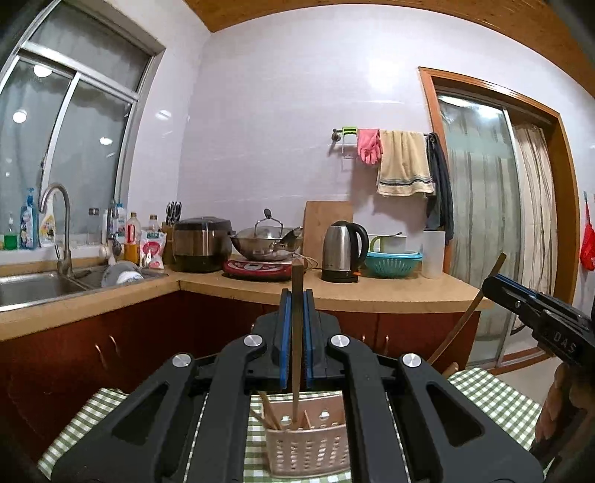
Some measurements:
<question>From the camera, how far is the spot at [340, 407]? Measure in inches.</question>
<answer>approx. 10.7in</answer>
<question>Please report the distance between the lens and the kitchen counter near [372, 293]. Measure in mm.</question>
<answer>approx. 693mm</answer>
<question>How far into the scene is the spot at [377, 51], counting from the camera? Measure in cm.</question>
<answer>approx. 109.7cm</answer>
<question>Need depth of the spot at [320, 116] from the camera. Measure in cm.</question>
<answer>approx. 120.5cm</answer>
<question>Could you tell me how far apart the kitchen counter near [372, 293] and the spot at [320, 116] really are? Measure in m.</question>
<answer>approx. 1.041m</answer>
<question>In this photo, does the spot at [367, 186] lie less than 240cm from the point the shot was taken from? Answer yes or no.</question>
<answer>yes</answer>
